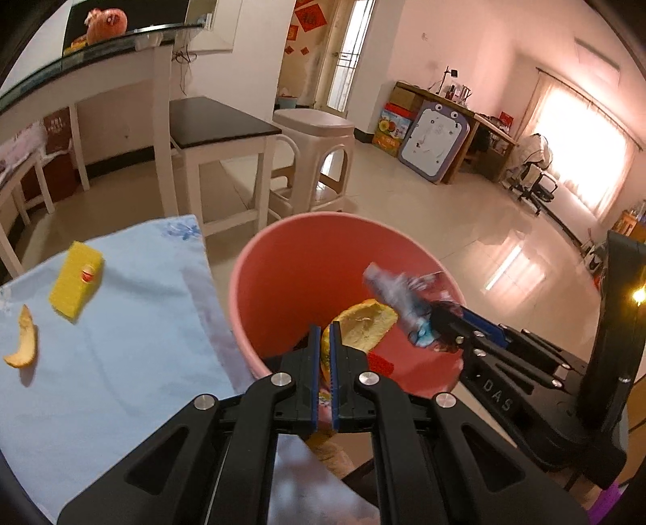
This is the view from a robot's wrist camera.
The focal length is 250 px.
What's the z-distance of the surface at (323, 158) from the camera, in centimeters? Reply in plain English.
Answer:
84.3 cm or so.
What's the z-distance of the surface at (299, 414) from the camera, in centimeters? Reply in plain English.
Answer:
It's 6.6 cm away.
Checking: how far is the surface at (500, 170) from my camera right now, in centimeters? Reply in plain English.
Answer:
It's about 278.2 cm away.
